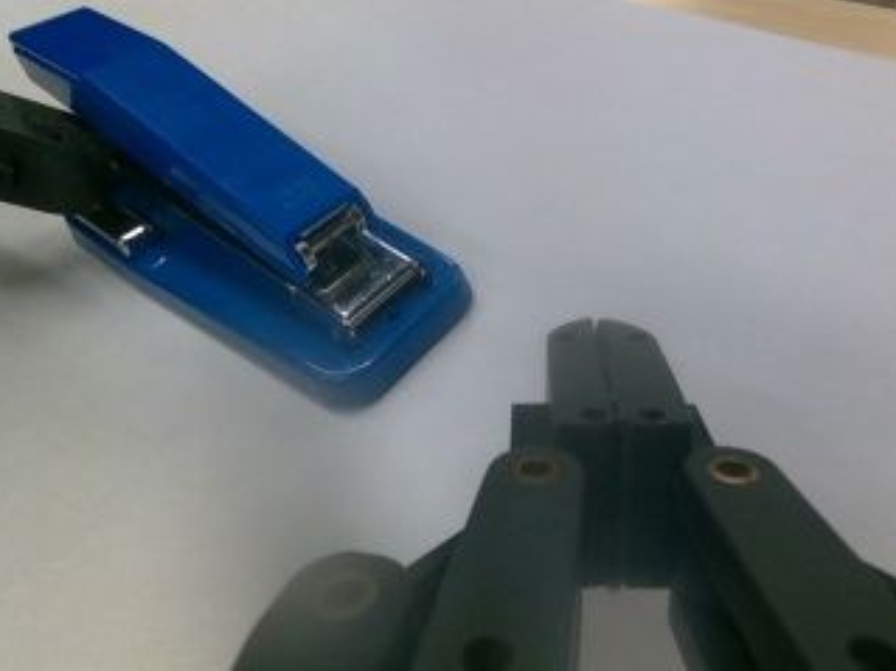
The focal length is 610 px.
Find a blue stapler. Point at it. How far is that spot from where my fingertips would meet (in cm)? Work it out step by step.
Where the fingertips would meet: at (589, 368), depth ≈ 11.2 cm
Blue stapler: at (228, 226), depth ≈ 14.5 cm
Forward = object depth - fingertip depth = 14.5 - 11.2 = 3.3 cm
Right of the fingertips ≈ -8.3 cm
Down from the fingertips ≈ -3.2 cm
Straight-line distance = sqrt(forward^2 + right^2 + down^2) = sqrt(3.3^2 + (-8.3)^2 + (-3.2)^2) = 9.5 cm
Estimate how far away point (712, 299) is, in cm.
16.3
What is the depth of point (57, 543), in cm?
12.8
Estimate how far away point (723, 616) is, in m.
0.061
